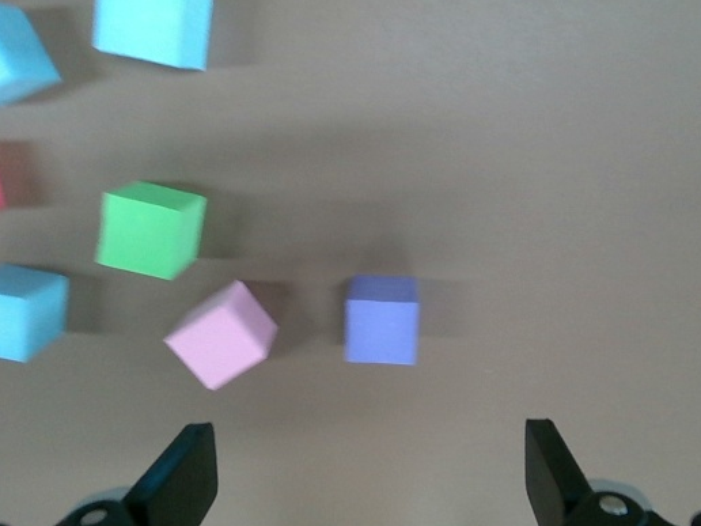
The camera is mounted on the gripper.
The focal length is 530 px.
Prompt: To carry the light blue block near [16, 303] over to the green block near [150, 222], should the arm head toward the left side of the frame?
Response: no

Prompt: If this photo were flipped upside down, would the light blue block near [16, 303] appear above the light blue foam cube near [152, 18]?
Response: yes

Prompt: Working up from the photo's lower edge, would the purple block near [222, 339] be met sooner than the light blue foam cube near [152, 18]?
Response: yes

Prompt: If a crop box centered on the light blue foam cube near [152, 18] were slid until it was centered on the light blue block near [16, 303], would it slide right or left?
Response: left

